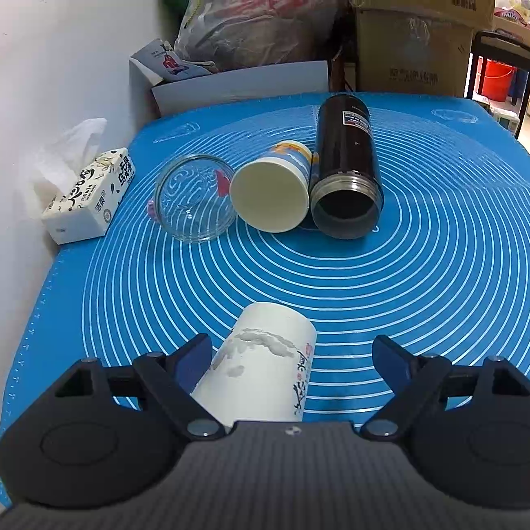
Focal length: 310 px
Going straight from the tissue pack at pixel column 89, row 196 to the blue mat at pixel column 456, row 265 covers fifteen inches.
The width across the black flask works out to two inches.
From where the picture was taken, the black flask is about ten inches away.
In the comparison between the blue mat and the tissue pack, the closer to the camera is the blue mat.
